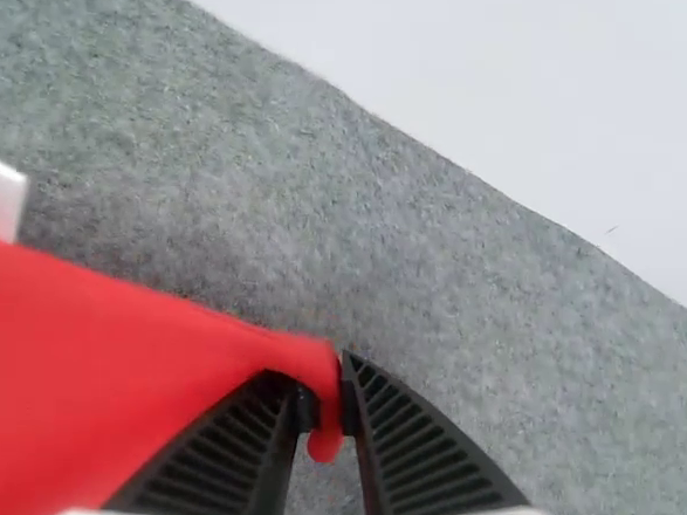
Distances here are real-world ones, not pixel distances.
distance the point at (641, 25) and the point at (631, 296)
=> The point at (631, 296) lies at a distance from the point at (641, 25) of about 8.8 inches.
distance the point at (328, 50) and the point at (36, 54)
=> The point at (36, 54) lies at a distance from the point at (328, 50) of about 5.6 inches.
distance the point at (118, 103) and the point at (371, 323)
=> The point at (371, 323) lies at a distance from the point at (118, 103) of about 6.2 inches.
camera to the point at (641, 25) distance pls
=> Looking through the camera, the point at (641, 25) is about 9.7 inches away.
Work out whether the point at (328, 50) or the point at (631, 296) is the more distant one.
=> Of the pair the point at (328, 50) and the point at (631, 296), the one farther out is the point at (631, 296).
What's the depth to the point at (36, 54)?
=> The depth of the point at (36, 54) is 9.1 inches.
In terms of depth, which comes first from the camera: the point at (371, 323) or the point at (439, 240)?
=> Out of the point at (371, 323) and the point at (439, 240), closest to the camera is the point at (371, 323).
What distance separates the point at (118, 103) from the camera?
=> From the lens, the point at (118, 103) is about 9.5 inches away.
